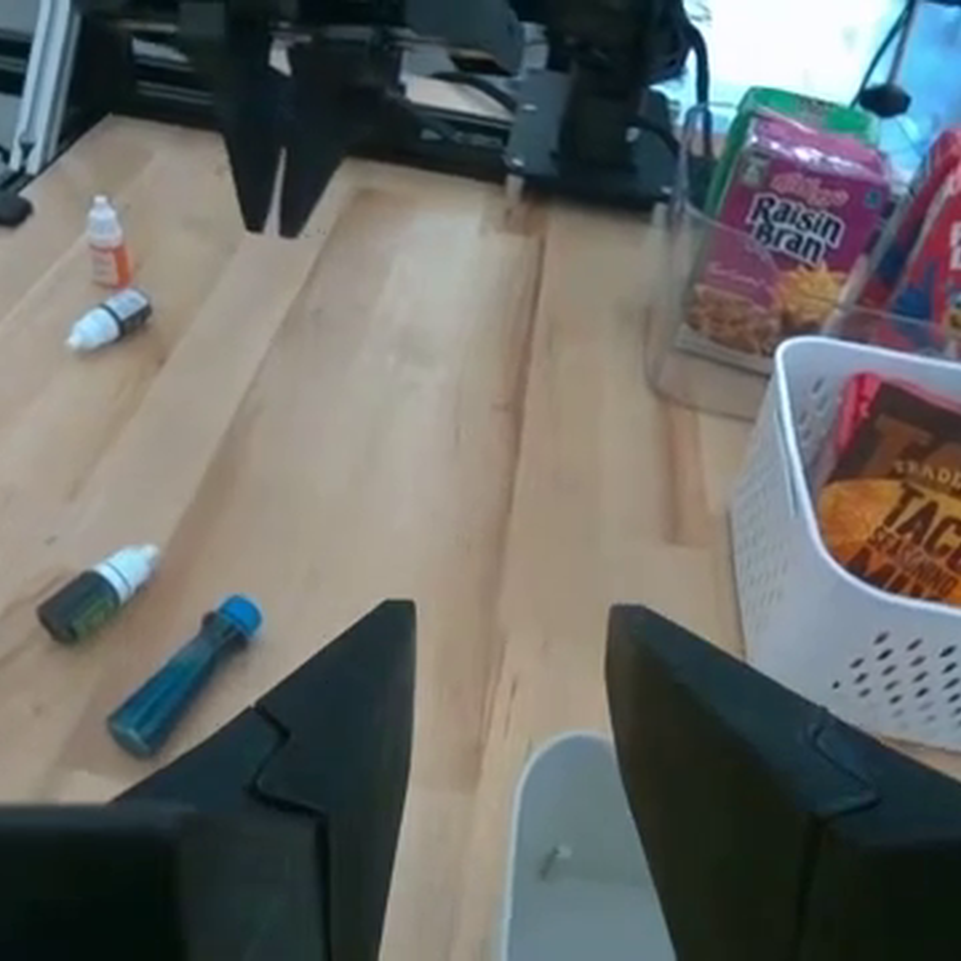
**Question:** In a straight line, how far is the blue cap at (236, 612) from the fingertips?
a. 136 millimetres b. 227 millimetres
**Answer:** b.

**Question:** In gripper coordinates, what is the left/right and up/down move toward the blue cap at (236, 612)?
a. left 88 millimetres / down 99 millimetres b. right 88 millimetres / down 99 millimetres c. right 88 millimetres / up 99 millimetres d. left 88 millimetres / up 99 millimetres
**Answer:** a.

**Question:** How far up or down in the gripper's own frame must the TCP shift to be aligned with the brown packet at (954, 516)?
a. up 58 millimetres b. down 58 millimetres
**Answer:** b.

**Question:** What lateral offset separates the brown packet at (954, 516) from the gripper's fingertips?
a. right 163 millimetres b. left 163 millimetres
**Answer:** a.

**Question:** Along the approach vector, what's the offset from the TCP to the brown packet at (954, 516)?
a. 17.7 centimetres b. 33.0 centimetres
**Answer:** a.

